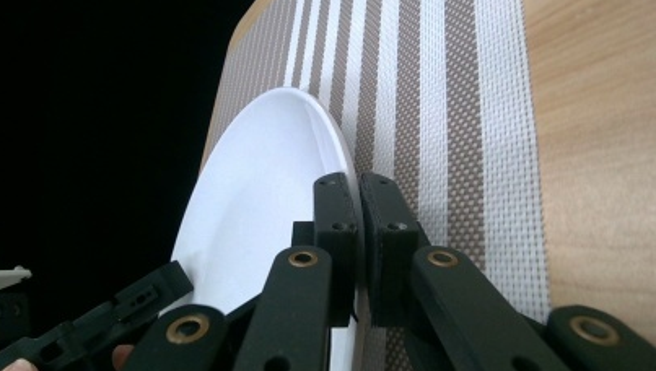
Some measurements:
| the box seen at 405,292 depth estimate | No box in view. |
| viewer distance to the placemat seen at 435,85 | 122 mm. |
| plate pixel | 264,200 |
